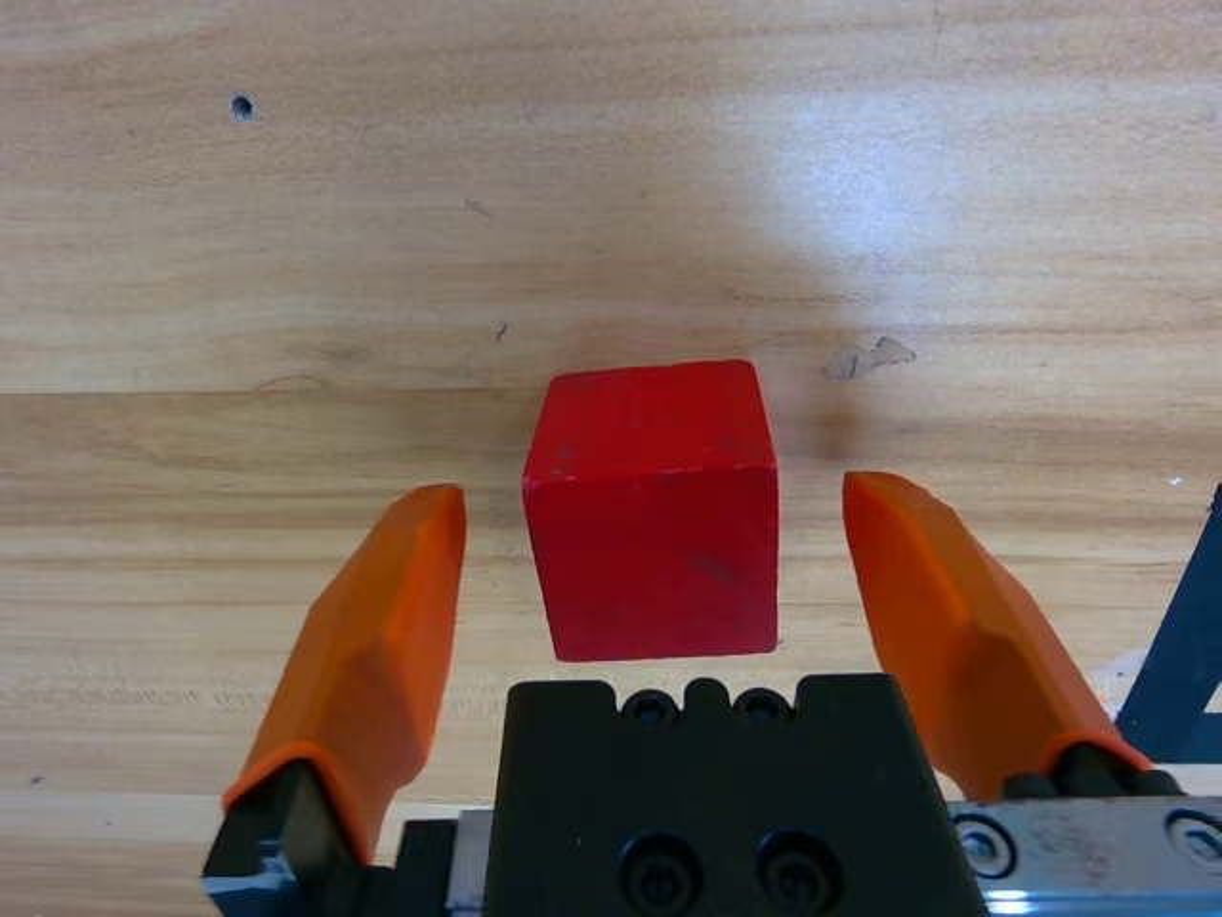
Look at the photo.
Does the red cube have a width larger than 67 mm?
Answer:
No.
